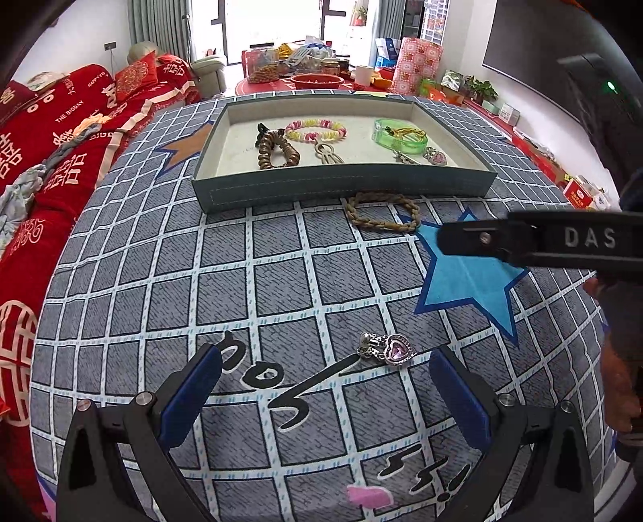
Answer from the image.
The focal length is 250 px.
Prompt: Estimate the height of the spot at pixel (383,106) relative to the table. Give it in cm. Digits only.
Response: 2.0

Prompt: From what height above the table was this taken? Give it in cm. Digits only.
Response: 13.3

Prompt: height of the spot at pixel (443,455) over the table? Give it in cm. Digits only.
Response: 0.0

